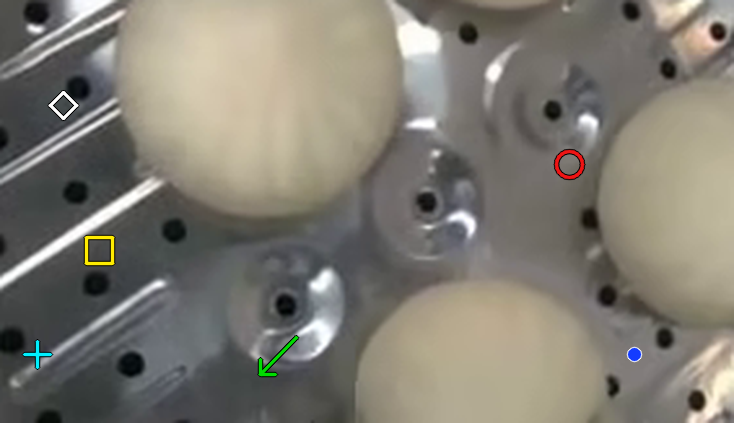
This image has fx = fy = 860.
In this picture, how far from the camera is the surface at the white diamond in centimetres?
23.8 cm
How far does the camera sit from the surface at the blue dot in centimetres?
26.0 cm
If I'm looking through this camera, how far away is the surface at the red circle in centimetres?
25.2 cm
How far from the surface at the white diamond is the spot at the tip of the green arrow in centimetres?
9.0 cm
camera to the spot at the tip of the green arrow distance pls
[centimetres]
23.6 cm
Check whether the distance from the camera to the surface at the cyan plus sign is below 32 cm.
yep
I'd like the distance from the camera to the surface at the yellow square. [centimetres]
23.4 cm
